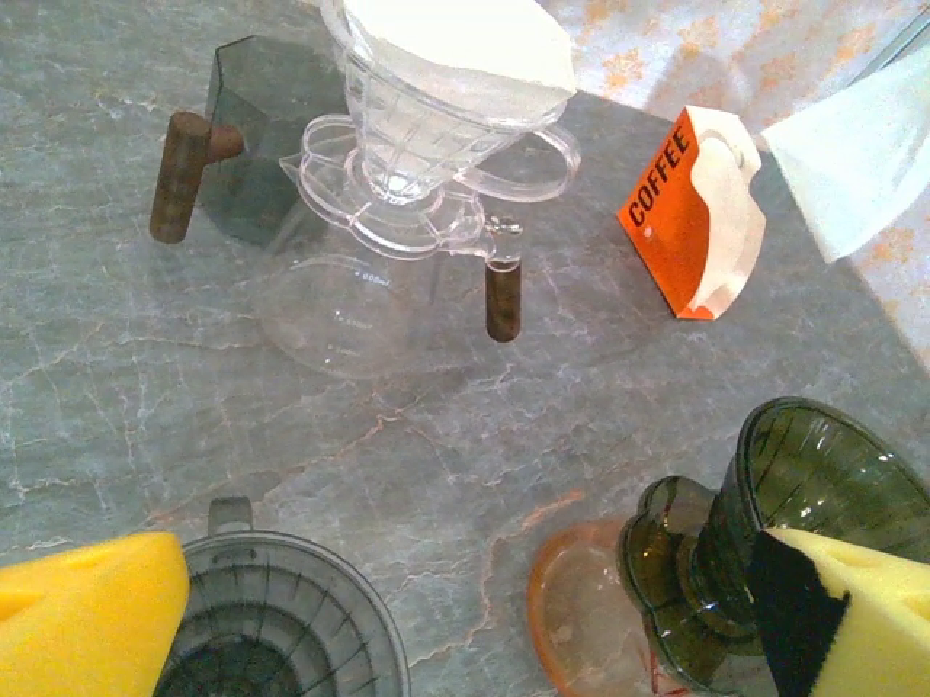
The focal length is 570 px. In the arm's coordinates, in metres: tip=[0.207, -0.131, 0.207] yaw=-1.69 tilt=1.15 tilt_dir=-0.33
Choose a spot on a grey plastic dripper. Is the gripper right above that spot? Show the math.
Grey plastic dripper: at (278, 632)
Going straight down, the gripper lands at: (287, 684)
Gap right in the picture ≈ -0.008 m
Gap up in the picture ≈ 0.015 m
Picture right, in the arm's axes = (cos(yaw), sin(yaw)) = (cos(-1.69), sin(-1.69)) = (-0.119, -0.993)
Picture up, in the arm's axes = (-sin(yaw), cos(yaw)) = (0.993, -0.119)
Move = gap right * picture right + gap up * picture up = -0.008 * (-0.119, -0.993) + 0.015 * (0.993, -0.119) = (0.016, 0.006) m
Target = tip + move = (0.207, -0.131) + (0.016, 0.006) = (0.223, -0.125) m
Distance to move = sqrt(0.016^2 + 0.006^2) = 0.017 m
Lined up (within 0.02 m)? 0.017 < 0.02, so yes
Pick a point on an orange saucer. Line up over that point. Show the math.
Orange saucer: at (581, 601)
Going straight down, the gripper lands at: (287, 684)
Gap right in the picture ≈ 0.160 m
Gap up in the picture ≈ 0.051 m
Picture right, in the arm's axes = (cos(yaw), sin(yaw)) = (cos(-1.69), sin(-1.69)) = (-0.119, -0.993)
Picture up, in the arm's axes = (-sin(yaw), cos(yaw)) = (0.993, -0.119)
Move = gap right * picture right + gap up * picture up = 0.160 * (-0.119, -0.993) + 0.051 * (0.993, -0.119) = (0.032, -0.165) m
Target = tip + move = (0.207, -0.131) + (0.032, -0.165) = (0.239, -0.296) m
Distance to move = sqrt(0.032^2 + (-0.165)^2) = 0.168 m
Lined up to begin with (within 0.02 m)? 0.168 >= 0.02, so no
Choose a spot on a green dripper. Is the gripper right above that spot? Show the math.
Green dripper: at (821, 508)
Going straight down, the gripper lands at: (287, 684)
Gap right in the picture ≈ 0.193 m
Gap up in the picture ≈ 0.061 m
Picture right, in the arm's axes = (cos(yaw), sin(yaw)) = (cos(-1.69), sin(-1.69)) = (-0.119, -0.993)
Picture up, in the arm's axes = (-sin(yaw), cos(yaw)) = (0.993, -0.119)
Move = gap right * picture right + gap up * picture up = 0.193 * (-0.119, -0.993) + 0.061 * (0.993, -0.119) = (0.038, -0.199) m
Target = tip + move = (0.207, -0.131) + (0.038, -0.199) = (0.245, -0.330) m
Distance to move = sqrt(0.038^2 + (-0.199)^2) = 0.203 m
Lined up (within 0.02 m)? 0.203 >= 0.02, so no
